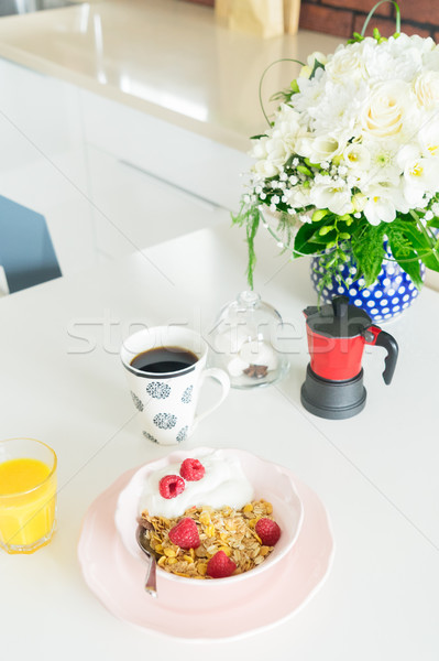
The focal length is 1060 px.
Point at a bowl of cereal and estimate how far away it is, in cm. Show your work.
Pixel: (211, 513)
Opposite edges: (114, 513), (302, 516)
Size in pixels = √((302 − 114)² + (516 − 513)²) = 188 px
Physical size ≈ 19.4 cm
Depth = focal length × physical size / size in pixels = 1060 × 19.4 / 188 = 109.4 cm
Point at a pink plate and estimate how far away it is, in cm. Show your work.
Pixel: (186, 600)
Opposite edges: (83, 572), (322, 581)
Size in pixels = √((322 − 83)² + (581 − 572)²) = 239 px
Physical size ≈ 24.0 cm
Depth = focal length × physical size / size in pixels = 1060 × 24.0 / 239 = 106.4 cm
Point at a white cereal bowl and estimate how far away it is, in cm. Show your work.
Pixel: (262, 487)
Opposite edges: (117, 509), (302, 505)
Size in pixels = √((302 − 117)² + (509 − 505)²) = 185 px
Physical size ≈ 19.5 cm
Depth = focal length × physical size / size in pixels = 1060 × 19.5 / 185 = 111.7 cm
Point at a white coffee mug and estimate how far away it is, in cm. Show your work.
Pixel: (169, 386)
Opposite edges: (162, 326), (176, 443)
Size in pixels = √((176 − 162)² + (443 − 326)²) = 118 px
Physical size ≈ 13.6 cm
Depth = focal length × physical size / size in pixels = 1060 × 13.6 / 118 = 122.2 cm
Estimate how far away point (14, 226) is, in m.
1.904
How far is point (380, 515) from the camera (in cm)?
115.6
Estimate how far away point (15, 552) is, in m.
1.122
